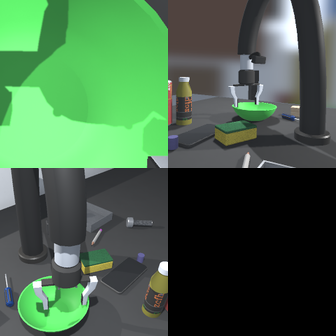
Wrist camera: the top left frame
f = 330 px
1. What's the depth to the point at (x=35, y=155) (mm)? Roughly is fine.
197 mm.
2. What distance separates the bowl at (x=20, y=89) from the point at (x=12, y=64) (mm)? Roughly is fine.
15 mm.
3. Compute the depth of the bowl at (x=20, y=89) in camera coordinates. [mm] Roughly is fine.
190 mm.
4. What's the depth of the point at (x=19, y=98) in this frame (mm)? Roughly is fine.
190 mm.
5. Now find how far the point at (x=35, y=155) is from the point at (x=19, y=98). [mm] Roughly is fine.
37 mm.
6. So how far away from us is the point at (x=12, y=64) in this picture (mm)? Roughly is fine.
187 mm.
